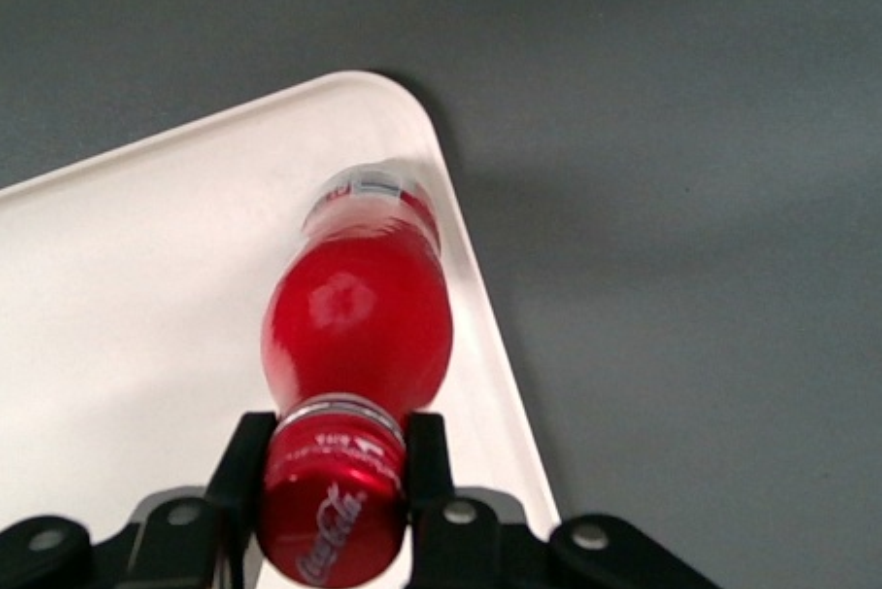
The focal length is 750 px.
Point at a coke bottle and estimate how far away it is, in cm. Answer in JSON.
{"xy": [358, 315], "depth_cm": 17.5}
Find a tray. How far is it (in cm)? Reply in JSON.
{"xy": [33, 348], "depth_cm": 33.7}
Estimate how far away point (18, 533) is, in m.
0.102
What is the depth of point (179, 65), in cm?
31.2
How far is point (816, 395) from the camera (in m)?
0.308
